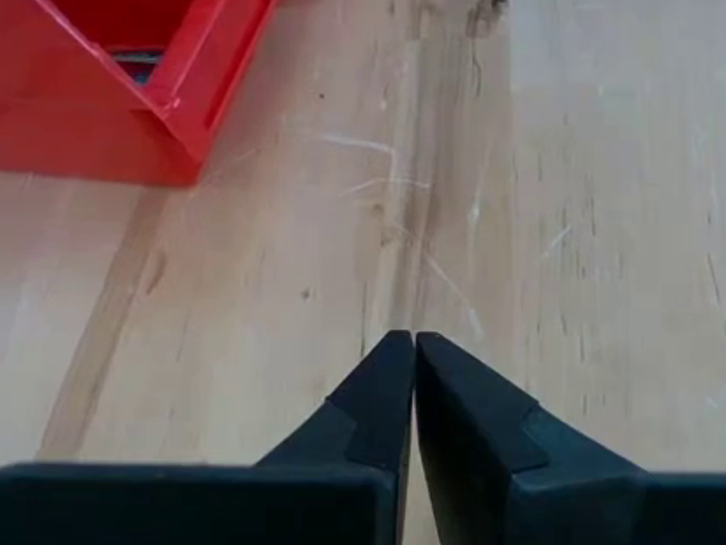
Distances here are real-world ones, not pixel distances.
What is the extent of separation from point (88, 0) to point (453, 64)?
0.172 meters

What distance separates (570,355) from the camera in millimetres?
168

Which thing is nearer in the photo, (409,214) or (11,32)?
(11,32)

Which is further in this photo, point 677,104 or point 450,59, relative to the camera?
point 450,59

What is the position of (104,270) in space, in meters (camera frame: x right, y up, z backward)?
(-0.097, 0.001, -0.213)

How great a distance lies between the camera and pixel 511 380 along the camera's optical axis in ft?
0.549

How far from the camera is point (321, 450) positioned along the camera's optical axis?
0.064 m

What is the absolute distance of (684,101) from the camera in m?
0.204

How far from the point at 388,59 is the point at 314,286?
11.0 cm

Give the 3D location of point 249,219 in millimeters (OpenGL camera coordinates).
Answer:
(-43, 20, -213)

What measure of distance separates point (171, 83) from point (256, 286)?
0.238ft

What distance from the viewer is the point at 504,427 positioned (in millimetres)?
69

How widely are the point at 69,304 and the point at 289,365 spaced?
0.297 ft

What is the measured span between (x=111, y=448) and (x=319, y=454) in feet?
0.464

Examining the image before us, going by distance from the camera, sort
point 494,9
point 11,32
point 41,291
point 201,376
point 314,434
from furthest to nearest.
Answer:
point 494,9 → point 41,291 → point 201,376 → point 11,32 → point 314,434

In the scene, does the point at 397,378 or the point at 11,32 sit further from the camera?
the point at 11,32

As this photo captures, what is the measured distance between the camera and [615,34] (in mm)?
225

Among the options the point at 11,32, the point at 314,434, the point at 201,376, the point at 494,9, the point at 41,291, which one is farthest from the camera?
the point at 494,9

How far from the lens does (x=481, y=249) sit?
0.622ft

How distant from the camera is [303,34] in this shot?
0.259 meters

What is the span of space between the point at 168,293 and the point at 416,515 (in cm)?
11.3

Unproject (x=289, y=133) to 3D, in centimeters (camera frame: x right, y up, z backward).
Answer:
(-3.0, 5.7, -23.0)

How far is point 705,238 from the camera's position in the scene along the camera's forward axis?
178 mm
